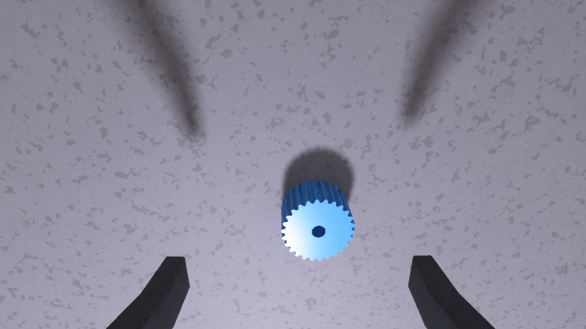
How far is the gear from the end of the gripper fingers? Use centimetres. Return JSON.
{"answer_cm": 3.5}
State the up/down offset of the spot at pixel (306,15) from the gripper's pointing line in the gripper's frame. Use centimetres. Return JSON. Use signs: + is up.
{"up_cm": 9.1}
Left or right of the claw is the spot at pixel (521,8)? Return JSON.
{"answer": "right"}
